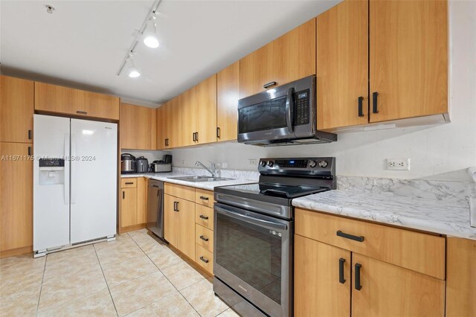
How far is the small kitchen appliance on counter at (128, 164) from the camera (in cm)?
351.4
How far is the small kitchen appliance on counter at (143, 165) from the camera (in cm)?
373.6
